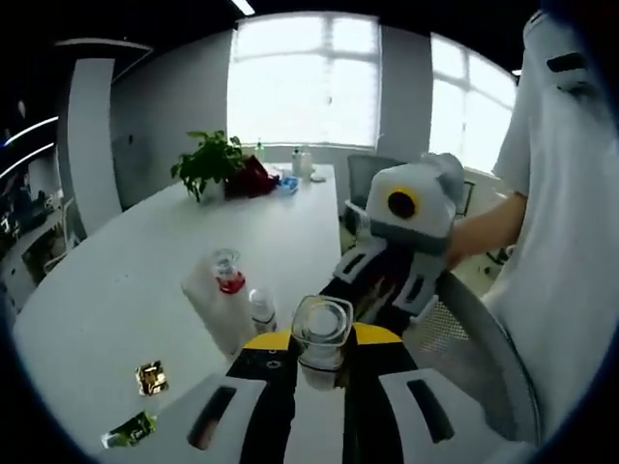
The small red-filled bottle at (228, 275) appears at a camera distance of 25.5 cm.
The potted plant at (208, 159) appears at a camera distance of 78.3 cm.
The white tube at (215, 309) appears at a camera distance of 21.8 cm.
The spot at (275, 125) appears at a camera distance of 211.4 cm.
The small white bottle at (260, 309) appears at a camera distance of 25.2 cm.
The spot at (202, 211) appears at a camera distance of 80.2 cm.
